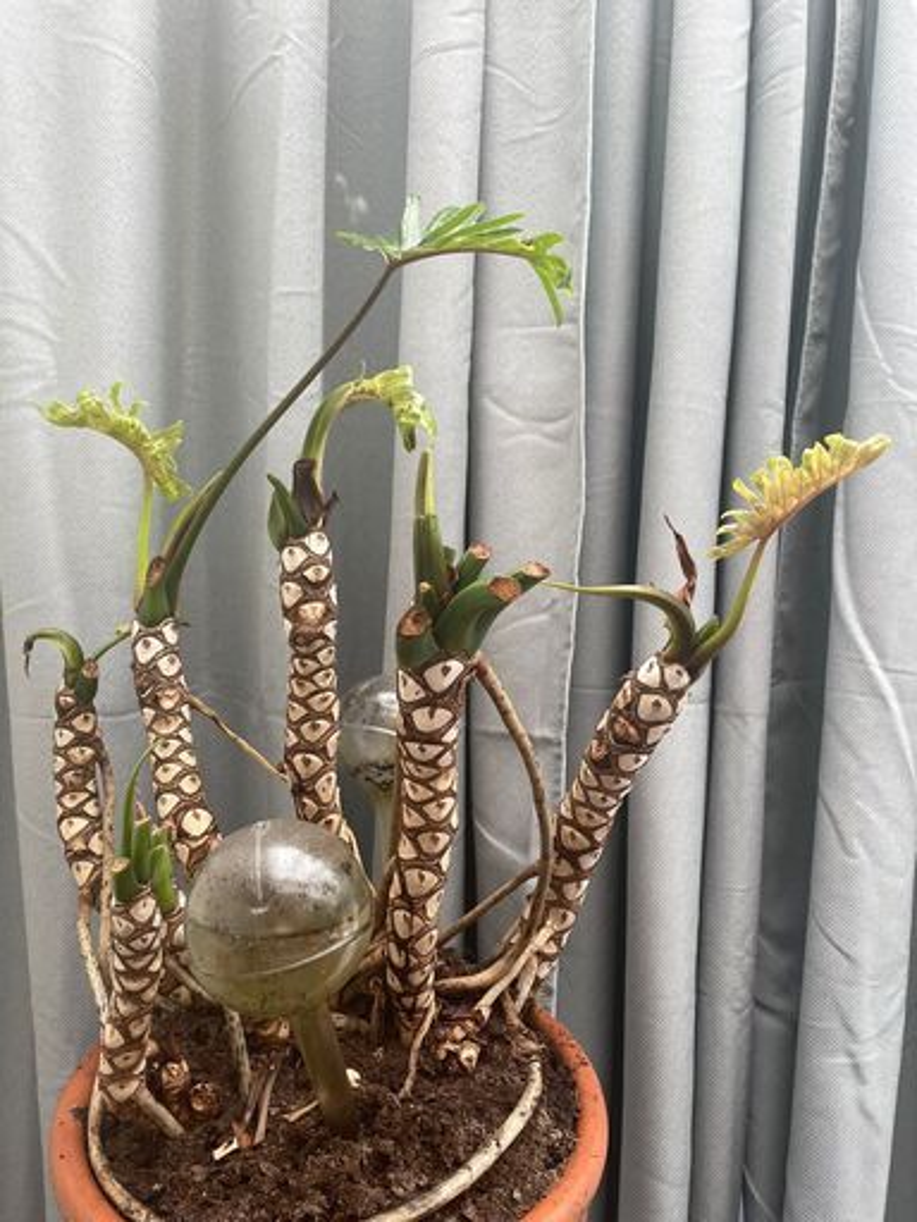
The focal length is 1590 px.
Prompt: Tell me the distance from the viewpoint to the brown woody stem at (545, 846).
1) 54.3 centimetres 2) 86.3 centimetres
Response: 2

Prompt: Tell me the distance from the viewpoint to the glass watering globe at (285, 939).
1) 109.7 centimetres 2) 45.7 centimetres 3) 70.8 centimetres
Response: 3

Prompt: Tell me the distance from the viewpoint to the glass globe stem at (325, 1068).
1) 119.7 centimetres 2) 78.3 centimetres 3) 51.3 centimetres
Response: 2

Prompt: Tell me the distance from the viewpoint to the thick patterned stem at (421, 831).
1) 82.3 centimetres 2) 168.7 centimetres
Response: 1

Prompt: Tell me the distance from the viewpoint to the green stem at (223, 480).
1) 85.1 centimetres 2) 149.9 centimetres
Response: 1

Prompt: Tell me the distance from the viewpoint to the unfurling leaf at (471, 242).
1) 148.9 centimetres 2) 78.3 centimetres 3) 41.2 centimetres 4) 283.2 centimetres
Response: 2

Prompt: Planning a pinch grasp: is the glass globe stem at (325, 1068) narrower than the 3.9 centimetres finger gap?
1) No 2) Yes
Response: 2

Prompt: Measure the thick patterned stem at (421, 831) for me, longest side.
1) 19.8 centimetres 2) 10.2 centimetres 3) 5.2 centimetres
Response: 1

